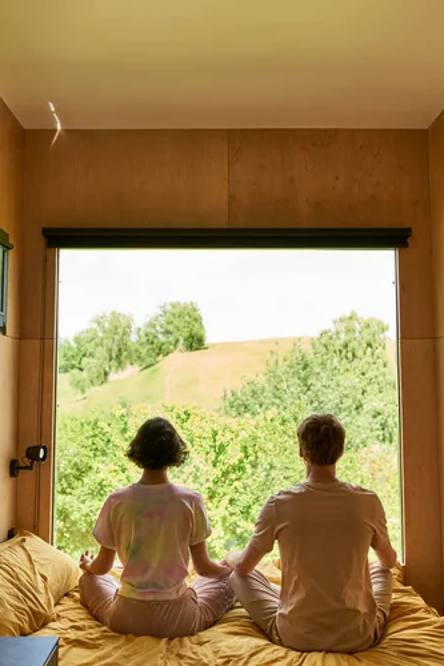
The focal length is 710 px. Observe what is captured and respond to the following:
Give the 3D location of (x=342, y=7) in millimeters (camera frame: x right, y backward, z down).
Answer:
(437, -2544, -1186)

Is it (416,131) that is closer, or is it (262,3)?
(262,3)

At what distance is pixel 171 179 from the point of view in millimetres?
3721

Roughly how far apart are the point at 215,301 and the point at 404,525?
1496 millimetres

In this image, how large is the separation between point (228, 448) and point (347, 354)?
79 cm

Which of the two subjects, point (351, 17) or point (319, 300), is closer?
point (351, 17)

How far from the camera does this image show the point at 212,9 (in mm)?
2557

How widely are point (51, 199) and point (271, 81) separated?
4.38 ft

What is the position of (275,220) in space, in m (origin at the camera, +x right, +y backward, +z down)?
(0.28, -3.71, -0.59)

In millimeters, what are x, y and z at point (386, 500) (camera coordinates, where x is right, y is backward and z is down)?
(842, -3685, 858)

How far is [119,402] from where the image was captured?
12.2ft

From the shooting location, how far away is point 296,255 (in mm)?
3752

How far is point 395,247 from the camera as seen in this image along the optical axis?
147 inches

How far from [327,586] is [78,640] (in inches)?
35.5

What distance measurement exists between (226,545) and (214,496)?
0.25m

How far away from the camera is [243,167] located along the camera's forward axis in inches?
147

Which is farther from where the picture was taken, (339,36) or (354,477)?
(354,477)

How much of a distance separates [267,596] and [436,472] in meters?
1.30

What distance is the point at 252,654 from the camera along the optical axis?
2.44m

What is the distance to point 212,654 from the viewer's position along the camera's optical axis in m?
2.44

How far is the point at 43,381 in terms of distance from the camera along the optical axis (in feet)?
12.1
